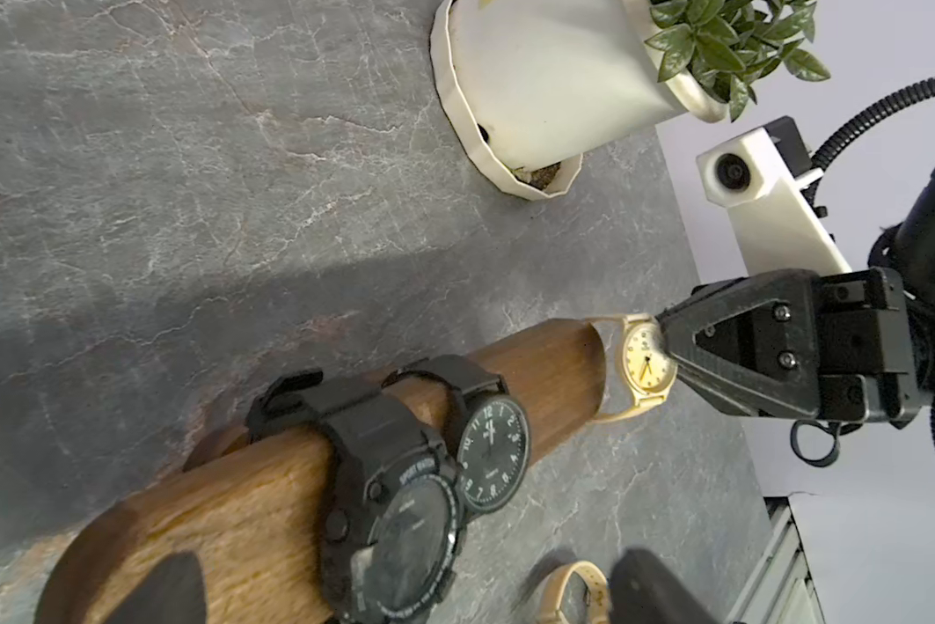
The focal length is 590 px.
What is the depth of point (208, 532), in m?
0.144
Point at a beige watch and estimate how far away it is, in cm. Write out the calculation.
Location: (643, 362)
Edges: (631, 314), (636, 415)
Span in pixels = sqrt((636 - 631)^2 + (415 - 314)^2) = 101 px
Physical span ≈ 4.4 cm
Depth = focal length * physical span / span in pixels = 590 * 4.4 / 101 = 25.7 cm
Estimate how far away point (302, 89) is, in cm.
32.0
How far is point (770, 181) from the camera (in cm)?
28.7
